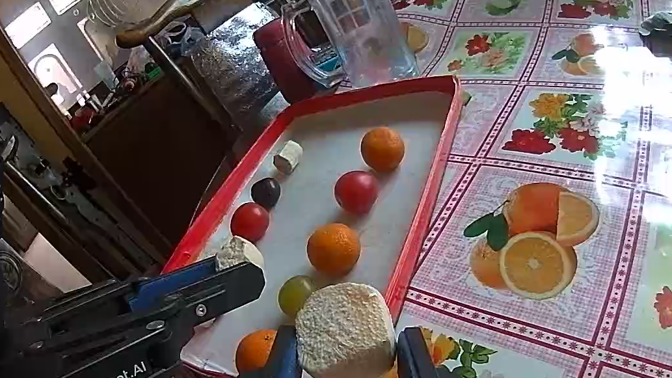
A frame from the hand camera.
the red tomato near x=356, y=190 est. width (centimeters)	3.1
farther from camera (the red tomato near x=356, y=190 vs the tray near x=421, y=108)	tray
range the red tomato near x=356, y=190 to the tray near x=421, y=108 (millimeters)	130
